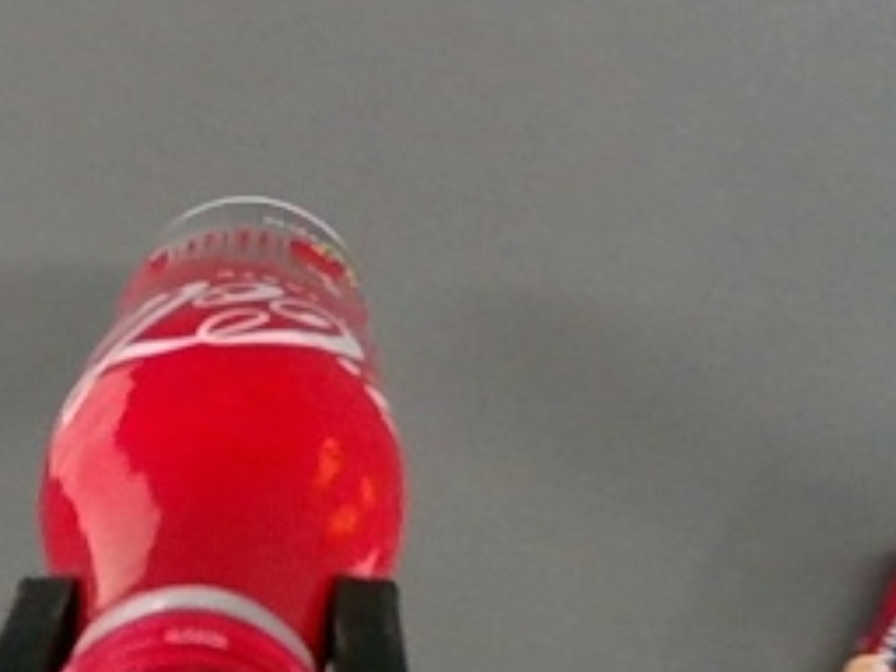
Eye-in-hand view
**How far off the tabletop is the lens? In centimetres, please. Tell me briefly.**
It's 43.9cm up.

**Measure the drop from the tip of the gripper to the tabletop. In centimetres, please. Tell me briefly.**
The drop is 29.4cm.

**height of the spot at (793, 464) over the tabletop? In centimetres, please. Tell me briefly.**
Its height is 0.0cm.

